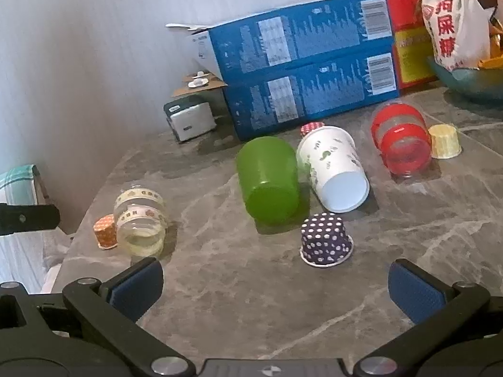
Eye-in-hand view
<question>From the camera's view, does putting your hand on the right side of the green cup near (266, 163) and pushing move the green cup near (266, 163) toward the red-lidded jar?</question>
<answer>No.</answer>
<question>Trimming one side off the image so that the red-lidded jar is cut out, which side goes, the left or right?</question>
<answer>Right.</answer>
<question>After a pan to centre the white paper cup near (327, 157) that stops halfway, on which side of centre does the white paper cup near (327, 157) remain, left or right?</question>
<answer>Right.</answer>
